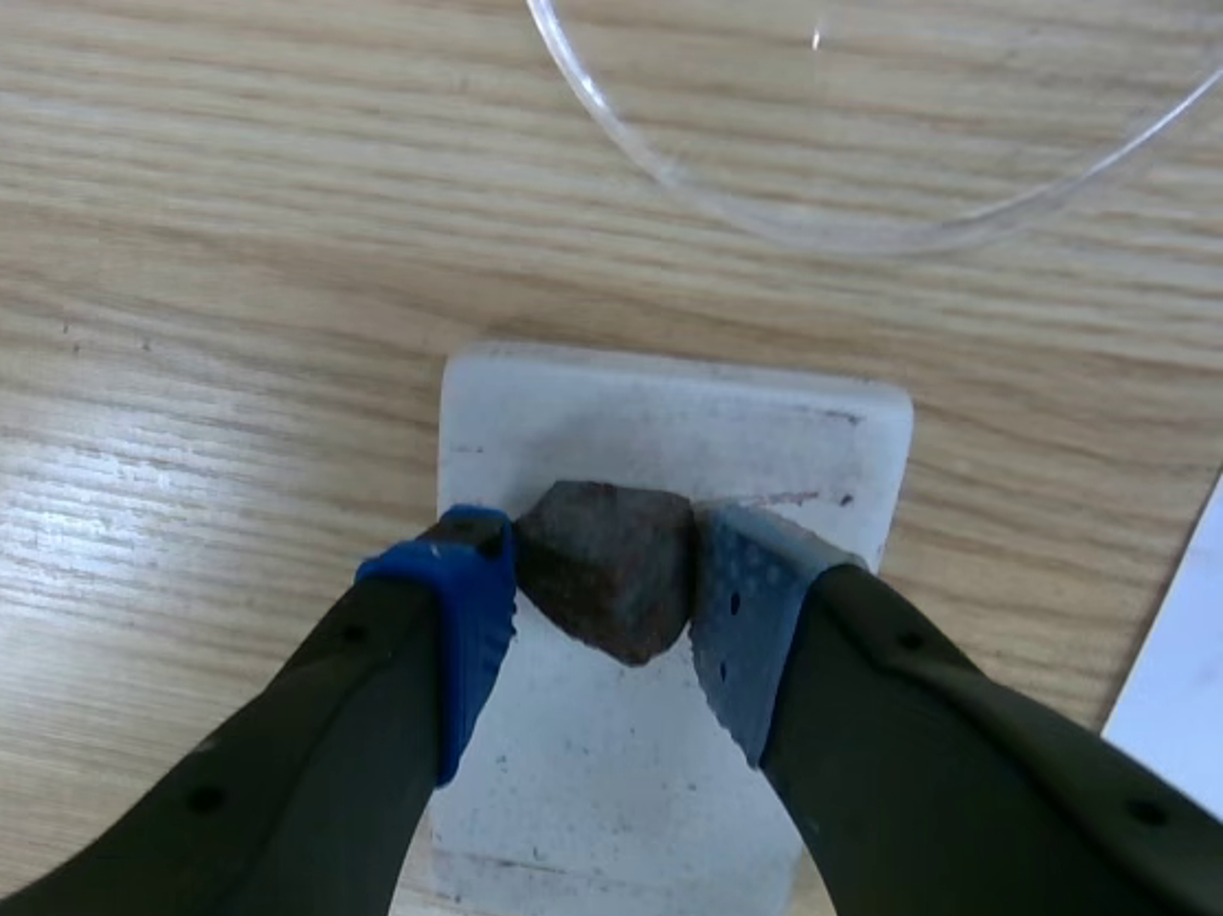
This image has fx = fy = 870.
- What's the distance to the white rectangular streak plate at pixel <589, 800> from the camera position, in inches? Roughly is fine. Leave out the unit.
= 6
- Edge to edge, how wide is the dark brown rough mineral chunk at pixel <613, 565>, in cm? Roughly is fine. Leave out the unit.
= 3
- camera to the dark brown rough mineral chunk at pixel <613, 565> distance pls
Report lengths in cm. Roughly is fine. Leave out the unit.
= 13
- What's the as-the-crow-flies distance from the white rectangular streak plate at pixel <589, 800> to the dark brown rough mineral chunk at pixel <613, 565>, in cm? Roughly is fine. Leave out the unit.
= 4
